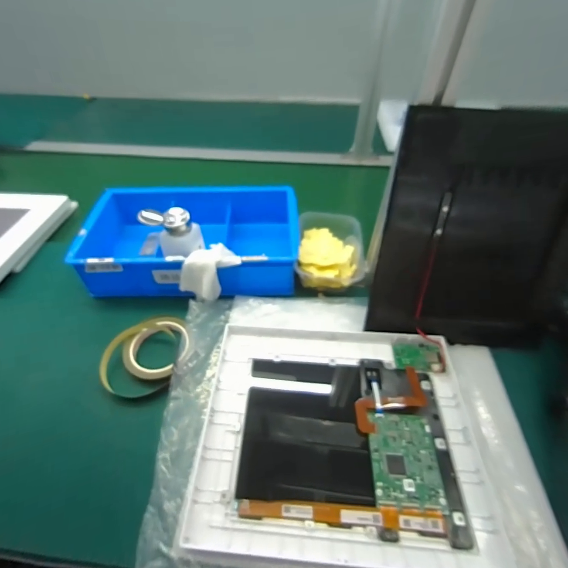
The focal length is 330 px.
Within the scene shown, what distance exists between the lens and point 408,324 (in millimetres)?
454

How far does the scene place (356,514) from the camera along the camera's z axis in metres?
0.333

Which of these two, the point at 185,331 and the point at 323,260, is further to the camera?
the point at 323,260

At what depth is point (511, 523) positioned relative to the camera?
0.334 metres

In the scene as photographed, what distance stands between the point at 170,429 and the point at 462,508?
324 mm

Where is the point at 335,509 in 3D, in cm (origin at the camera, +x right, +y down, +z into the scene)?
(5.0, 22.5, 33.5)

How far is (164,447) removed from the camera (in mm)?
380

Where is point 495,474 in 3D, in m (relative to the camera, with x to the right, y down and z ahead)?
(0.220, 0.199, 0.358)

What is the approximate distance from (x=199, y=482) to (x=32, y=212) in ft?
1.913

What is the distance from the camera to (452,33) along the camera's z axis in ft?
1.009

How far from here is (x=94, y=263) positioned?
46.8cm

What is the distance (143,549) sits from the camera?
31.5 cm

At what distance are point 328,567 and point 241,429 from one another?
0.493 ft

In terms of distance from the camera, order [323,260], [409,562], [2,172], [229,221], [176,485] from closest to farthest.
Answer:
[409,562] < [176,485] < [323,260] < [229,221] < [2,172]

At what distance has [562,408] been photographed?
0.399 m

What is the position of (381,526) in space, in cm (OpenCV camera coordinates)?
(9.4, 23.6, 32.9)

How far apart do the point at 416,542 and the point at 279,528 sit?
0.131m

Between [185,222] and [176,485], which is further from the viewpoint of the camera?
[185,222]

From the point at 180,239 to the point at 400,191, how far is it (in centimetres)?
30.1

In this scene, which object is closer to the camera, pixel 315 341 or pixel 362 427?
pixel 362 427

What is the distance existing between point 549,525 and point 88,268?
2.017 ft

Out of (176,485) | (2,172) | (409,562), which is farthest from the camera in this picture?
(2,172)

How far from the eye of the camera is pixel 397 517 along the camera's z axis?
33.2cm
